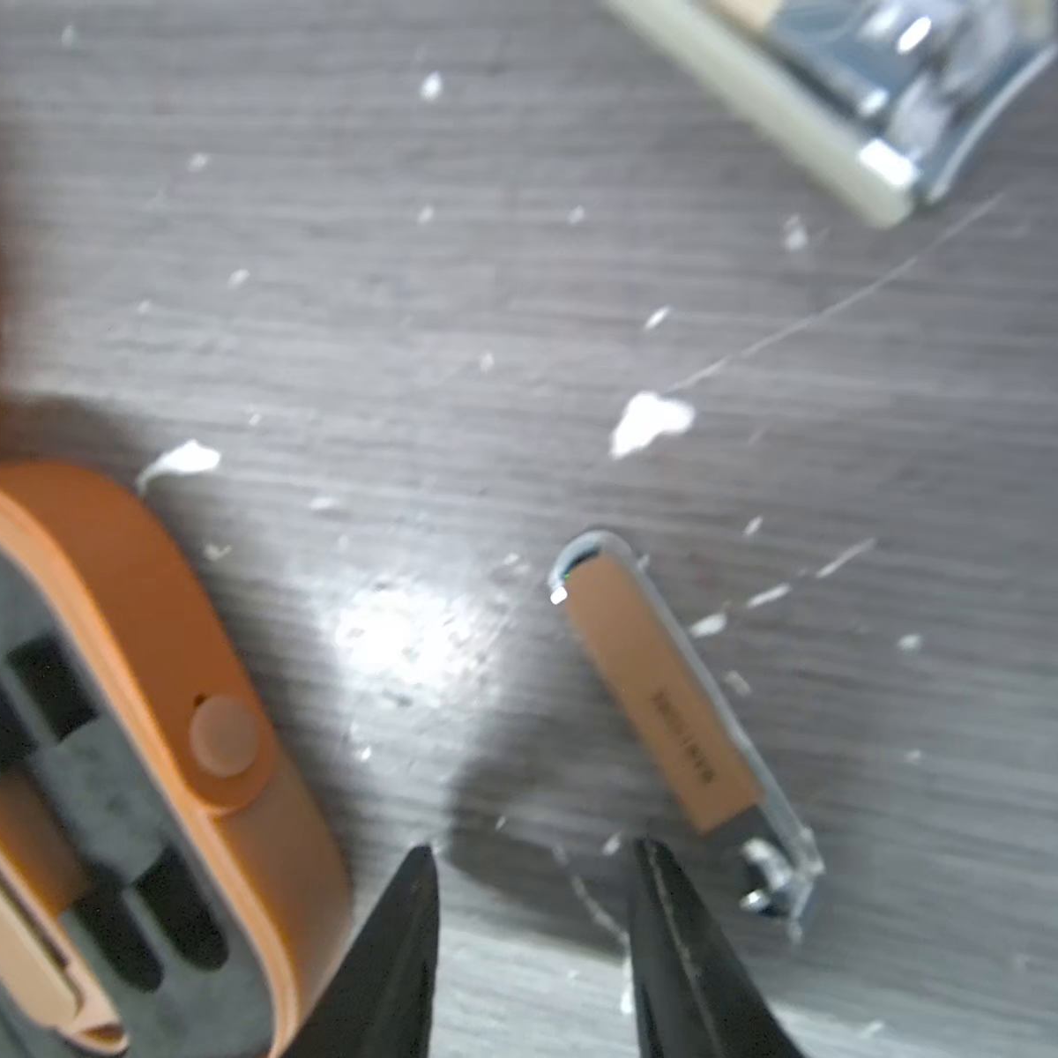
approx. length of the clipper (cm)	6.6
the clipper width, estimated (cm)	1.4
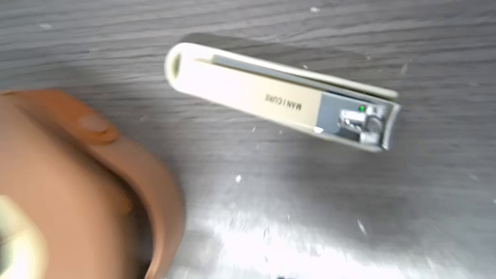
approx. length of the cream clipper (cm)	9.3
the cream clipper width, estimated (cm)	2.1
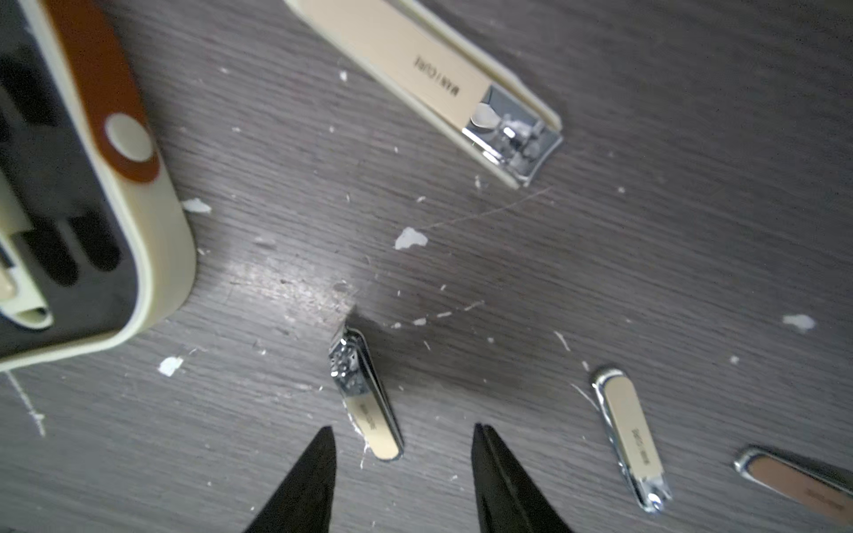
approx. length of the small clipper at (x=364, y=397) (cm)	5.6
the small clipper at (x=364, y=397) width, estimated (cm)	1.7
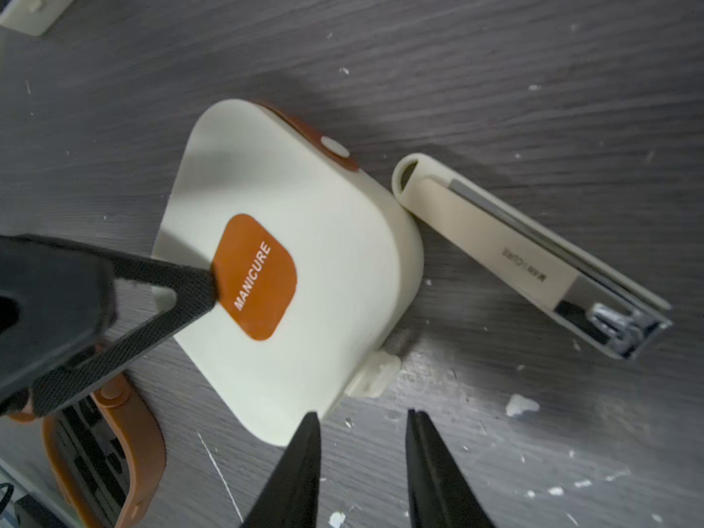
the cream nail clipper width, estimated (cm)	2.2
